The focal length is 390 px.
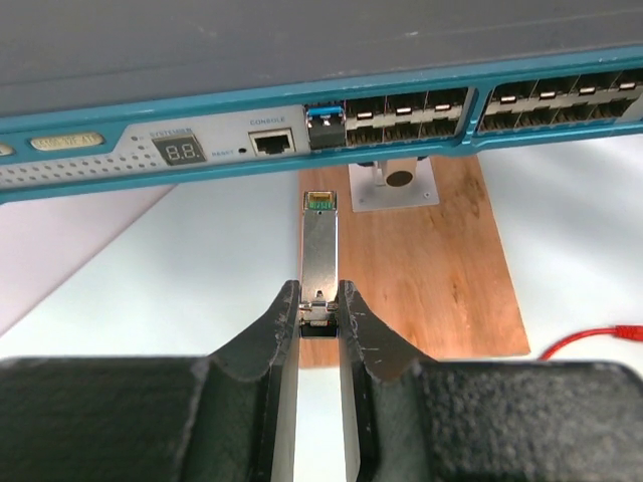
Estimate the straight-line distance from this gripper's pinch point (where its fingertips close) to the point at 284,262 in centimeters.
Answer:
30.1

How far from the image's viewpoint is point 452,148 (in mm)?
159

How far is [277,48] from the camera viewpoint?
139 mm

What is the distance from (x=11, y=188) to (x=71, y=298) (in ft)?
1.09

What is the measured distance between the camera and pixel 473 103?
141 mm

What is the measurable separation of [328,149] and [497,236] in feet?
1.07

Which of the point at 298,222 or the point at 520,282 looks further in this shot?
the point at 298,222

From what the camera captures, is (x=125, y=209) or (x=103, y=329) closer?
(x=103, y=329)

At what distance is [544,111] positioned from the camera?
152mm

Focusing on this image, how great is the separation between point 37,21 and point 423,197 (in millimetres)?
375

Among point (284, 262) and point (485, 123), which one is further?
point (284, 262)

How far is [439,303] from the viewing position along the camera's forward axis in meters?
0.40

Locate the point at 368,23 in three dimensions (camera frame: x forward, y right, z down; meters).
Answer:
(0.141, 0.016, -0.080)

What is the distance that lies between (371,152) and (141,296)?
14.78 inches

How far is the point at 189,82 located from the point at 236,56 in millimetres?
19

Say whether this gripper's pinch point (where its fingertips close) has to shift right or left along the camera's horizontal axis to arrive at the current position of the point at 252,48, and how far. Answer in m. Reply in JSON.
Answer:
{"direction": "left", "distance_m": 0.024}

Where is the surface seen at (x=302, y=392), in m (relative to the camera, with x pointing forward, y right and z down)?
(0.379, -0.022, 0.143)

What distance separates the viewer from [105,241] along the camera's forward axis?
0.48m

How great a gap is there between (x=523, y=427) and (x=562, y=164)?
1.739ft

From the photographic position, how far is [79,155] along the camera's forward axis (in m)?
0.15

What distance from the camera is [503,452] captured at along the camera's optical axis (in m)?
0.03

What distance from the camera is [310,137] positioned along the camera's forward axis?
0.453 ft

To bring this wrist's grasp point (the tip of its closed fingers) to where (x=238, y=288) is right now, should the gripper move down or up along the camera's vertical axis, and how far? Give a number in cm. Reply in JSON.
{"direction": "down", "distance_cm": 3.2}

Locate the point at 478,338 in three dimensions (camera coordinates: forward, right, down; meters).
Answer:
(0.378, 0.149, 0.092)

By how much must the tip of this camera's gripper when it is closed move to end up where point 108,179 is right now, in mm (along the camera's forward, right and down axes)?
(18, -92, -46)

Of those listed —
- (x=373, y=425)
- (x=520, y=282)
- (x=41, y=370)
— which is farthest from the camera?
(x=520, y=282)

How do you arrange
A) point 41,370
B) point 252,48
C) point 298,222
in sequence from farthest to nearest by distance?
1. point 298,222
2. point 252,48
3. point 41,370
